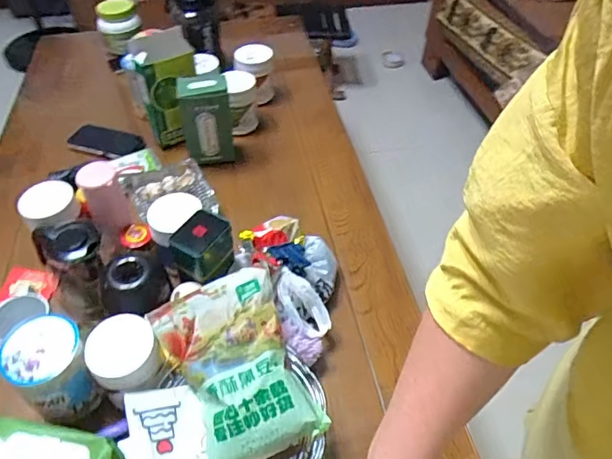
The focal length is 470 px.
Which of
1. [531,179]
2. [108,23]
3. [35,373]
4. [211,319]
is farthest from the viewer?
[108,23]

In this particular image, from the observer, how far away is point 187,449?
583 millimetres

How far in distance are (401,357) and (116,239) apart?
50.0 centimetres

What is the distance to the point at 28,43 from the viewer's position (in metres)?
2.126

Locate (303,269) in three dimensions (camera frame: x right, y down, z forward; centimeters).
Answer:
(-0.5, 6.4, 76.8)

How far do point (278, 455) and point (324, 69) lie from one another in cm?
200.1

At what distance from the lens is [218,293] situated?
0.674m

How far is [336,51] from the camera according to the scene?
2283 millimetres

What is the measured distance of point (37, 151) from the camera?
102.7 centimetres

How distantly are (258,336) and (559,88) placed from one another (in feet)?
1.550

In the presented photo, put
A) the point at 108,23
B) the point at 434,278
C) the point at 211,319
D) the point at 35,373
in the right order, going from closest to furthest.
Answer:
the point at 434,278
the point at 35,373
the point at 211,319
the point at 108,23

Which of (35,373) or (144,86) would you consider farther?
(144,86)

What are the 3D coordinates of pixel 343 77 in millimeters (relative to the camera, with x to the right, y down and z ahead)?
(184, -756, 2382)

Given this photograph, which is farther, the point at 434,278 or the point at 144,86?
the point at 144,86

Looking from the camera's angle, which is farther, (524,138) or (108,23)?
(108,23)

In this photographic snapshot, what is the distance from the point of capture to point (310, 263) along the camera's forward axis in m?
0.774

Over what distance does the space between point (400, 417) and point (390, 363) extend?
38.3cm

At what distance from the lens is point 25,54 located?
2.150 meters

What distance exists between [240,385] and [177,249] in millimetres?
223

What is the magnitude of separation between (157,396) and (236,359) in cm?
11.6

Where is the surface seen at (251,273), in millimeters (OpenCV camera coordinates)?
(-78, 64, 680)

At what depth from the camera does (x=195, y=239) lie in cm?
69.2

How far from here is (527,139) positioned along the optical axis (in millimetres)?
266
